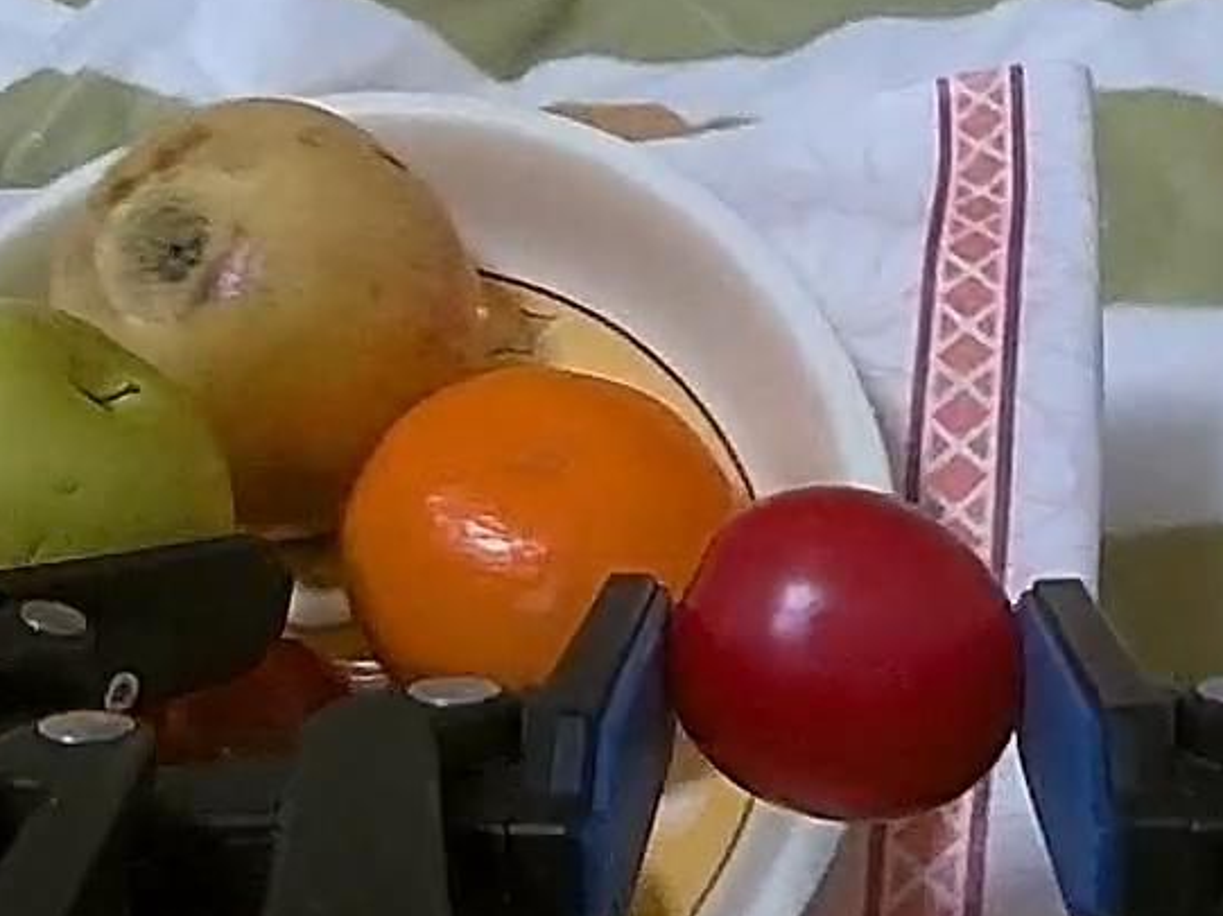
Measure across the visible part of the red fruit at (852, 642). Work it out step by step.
Actual size ≈ 2.7 cm
Opposite edges: (796, 811), (899, 502)
Apparent size = √((899 − 796)² + (811 − 502)²) = 326 px
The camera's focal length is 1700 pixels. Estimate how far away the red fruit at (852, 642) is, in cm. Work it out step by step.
Depth = focal length × actual size ÷ apparent size = 1700 × 2.7 ÷ 326 = 14.1 cm
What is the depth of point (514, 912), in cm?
9.7
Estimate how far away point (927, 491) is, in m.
0.273
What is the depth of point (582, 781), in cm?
10.2
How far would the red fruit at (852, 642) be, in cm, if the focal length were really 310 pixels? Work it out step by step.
Depth = focal length × actual size ÷ apparent size = 310 × 2.7 ÷ 326 = 2.6 cm
